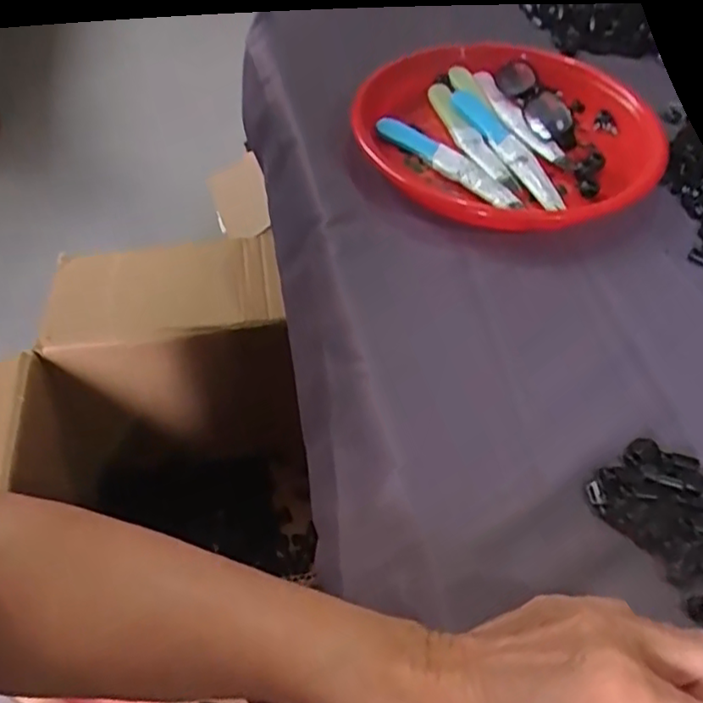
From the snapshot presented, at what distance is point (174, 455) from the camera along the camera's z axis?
3.032 ft

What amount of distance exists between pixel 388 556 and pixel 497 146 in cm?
36.4

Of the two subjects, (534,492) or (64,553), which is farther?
(534,492)

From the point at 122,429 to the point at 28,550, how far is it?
59.3 centimetres

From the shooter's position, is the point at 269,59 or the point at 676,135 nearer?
the point at 676,135

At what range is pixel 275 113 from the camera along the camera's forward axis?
0.622m

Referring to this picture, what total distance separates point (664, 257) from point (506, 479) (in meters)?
0.245

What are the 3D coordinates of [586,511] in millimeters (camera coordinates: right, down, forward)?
(128, 87, 355)

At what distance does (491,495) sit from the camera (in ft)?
1.194

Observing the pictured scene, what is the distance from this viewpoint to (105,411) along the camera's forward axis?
0.820 meters

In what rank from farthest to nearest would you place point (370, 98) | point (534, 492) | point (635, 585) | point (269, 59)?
point (269, 59)
point (370, 98)
point (534, 492)
point (635, 585)

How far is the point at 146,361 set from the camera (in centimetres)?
74.7

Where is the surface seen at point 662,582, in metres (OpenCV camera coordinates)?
(0.157, 0.116, 0.329)

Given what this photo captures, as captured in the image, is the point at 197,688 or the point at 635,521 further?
the point at 635,521

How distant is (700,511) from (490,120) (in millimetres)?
377

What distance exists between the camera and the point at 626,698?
238 mm

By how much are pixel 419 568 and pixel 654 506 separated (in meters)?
0.130

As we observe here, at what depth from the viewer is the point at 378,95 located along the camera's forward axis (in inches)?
23.00

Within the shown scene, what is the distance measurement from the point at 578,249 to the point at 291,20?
1.195ft

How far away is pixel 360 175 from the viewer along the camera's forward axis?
0.546 m

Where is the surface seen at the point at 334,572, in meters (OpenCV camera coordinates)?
(-0.010, 0.124, 0.364)

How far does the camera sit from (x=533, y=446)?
379 millimetres

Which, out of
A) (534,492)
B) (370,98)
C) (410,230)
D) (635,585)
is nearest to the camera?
(635,585)
